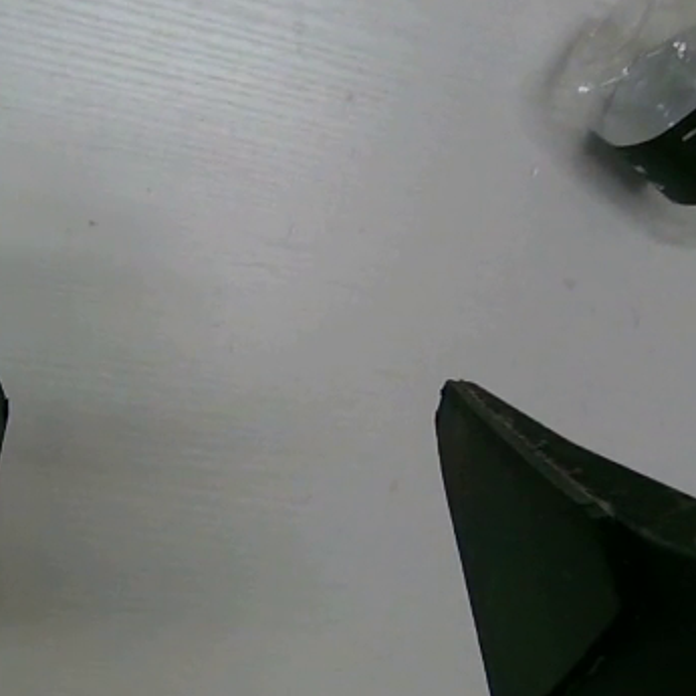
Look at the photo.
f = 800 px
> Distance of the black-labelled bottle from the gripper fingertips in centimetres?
25.6
